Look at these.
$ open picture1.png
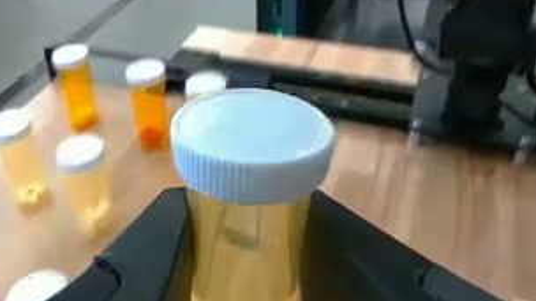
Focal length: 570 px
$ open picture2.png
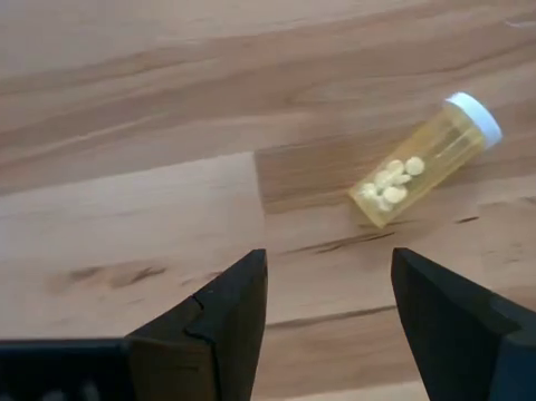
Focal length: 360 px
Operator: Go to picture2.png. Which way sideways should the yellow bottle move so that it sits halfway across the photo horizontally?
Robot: left
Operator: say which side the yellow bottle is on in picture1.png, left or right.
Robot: left
